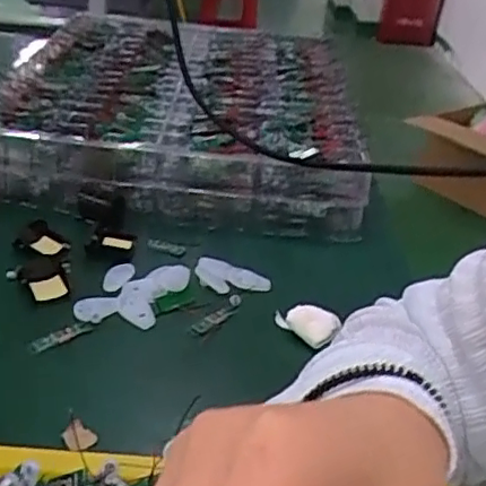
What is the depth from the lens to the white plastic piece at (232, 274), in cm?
54.6
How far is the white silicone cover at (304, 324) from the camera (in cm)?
48.5
